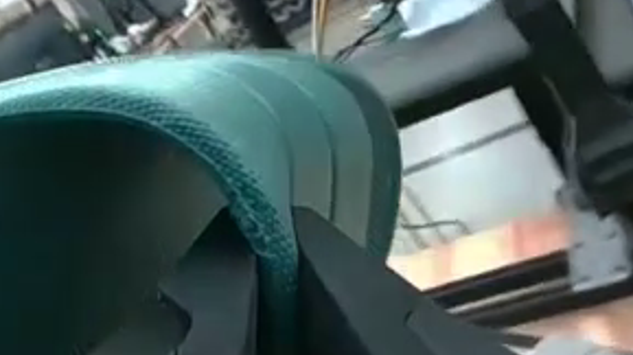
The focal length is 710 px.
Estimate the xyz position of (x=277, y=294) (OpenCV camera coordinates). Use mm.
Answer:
(-5, 14, 90)

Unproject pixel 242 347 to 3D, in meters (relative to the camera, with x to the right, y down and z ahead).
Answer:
(-0.007, 0.015, 0.066)

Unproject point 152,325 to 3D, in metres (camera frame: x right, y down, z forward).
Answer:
(-0.016, 0.014, 0.068)

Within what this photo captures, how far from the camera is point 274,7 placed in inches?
43.64

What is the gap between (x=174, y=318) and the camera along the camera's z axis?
0.070m

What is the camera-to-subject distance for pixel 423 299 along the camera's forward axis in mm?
79

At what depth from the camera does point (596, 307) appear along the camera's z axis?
73.5cm

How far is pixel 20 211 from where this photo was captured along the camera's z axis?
12.2 cm

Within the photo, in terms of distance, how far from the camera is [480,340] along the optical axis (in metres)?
0.070

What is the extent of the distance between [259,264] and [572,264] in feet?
2.437

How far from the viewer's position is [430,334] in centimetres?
7.1

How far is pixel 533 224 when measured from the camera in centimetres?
90.2

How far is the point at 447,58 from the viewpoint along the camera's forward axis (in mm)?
1115
